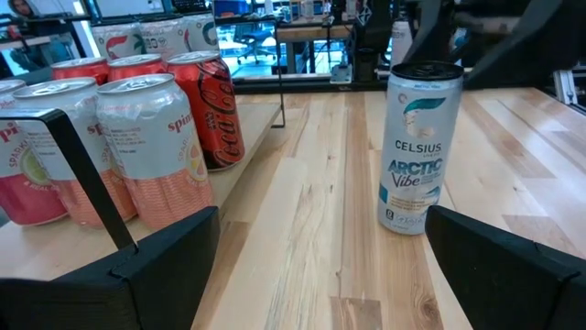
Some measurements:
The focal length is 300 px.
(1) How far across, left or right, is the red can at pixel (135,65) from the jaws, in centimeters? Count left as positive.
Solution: 16.9
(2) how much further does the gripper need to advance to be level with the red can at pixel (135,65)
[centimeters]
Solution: 21.0
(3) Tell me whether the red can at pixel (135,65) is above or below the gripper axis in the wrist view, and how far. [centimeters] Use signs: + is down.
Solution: -5.2
